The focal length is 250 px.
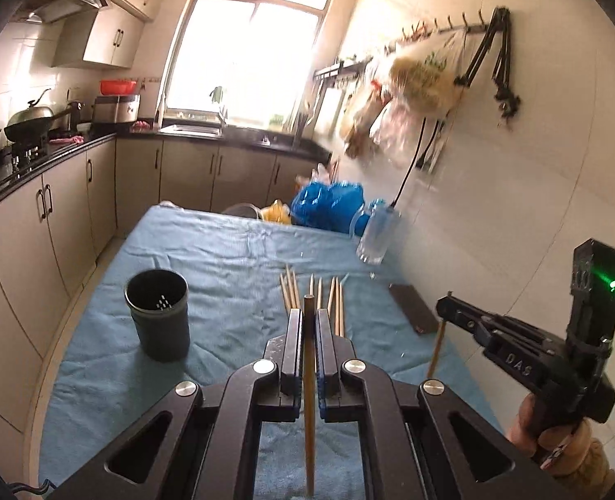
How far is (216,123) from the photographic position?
173.2 centimetres

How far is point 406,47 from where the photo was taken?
55.2 cm

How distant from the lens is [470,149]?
56.8cm

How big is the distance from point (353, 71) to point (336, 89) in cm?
29.2

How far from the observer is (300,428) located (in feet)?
0.838

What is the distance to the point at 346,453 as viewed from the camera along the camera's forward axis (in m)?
0.233

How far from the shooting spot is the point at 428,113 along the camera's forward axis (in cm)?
63.6

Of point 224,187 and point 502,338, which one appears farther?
point 224,187

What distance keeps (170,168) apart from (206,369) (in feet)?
4.781

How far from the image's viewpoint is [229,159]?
1435 millimetres

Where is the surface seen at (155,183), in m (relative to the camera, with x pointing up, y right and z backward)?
(0.429, -0.983, -1.385)

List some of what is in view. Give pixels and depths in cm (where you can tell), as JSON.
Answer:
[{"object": "white tiled wall", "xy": [517, 190], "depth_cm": 43.2}, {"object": "clear glass mug", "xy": [375, 234]}]

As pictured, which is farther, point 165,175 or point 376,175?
point 165,175

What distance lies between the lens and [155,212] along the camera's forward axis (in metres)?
0.581

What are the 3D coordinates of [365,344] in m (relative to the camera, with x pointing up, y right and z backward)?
(-0.167, 0.102, -0.418)

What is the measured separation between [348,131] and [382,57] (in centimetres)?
42.1

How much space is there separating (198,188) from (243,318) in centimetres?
134.0

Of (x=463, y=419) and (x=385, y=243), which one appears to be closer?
(x=463, y=419)
